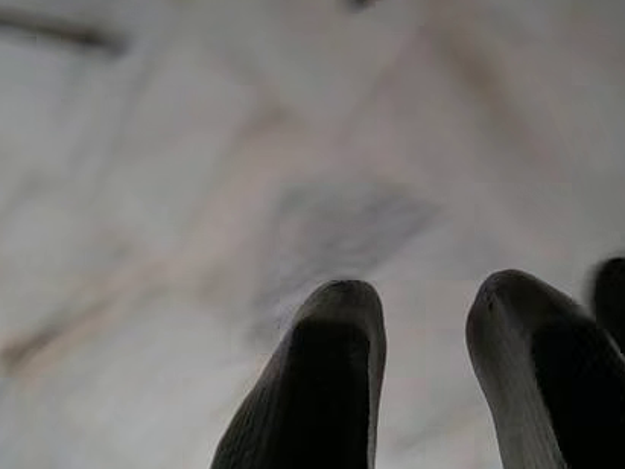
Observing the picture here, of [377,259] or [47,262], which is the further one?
[47,262]

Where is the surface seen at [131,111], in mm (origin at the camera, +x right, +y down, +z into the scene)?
(-232, -158, 840)

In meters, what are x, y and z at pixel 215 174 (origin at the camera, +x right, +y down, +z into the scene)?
(-0.120, -0.075, 0.800)

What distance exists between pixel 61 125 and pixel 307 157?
1.138 ft

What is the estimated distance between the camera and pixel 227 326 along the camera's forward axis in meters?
0.778

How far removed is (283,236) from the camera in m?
0.758

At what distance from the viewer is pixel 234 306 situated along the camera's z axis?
0.775 metres

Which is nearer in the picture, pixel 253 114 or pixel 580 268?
pixel 580 268

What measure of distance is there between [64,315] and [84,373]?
8.1 cm

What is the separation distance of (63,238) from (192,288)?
0.200m

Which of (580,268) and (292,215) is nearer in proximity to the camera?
(580,268)

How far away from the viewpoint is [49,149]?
34.40 inches

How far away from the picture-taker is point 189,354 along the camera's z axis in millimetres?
797

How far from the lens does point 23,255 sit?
88.2cm

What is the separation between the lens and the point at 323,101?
773 millimetres

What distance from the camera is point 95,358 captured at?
842 millimetres

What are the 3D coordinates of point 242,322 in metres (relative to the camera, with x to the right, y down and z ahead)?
(-0.084, 0.108, 0.770)

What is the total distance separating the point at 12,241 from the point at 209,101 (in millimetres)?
336

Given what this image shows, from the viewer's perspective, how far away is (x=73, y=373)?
2.796ft

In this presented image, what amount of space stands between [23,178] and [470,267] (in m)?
0.615

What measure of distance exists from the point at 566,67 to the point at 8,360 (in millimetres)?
830
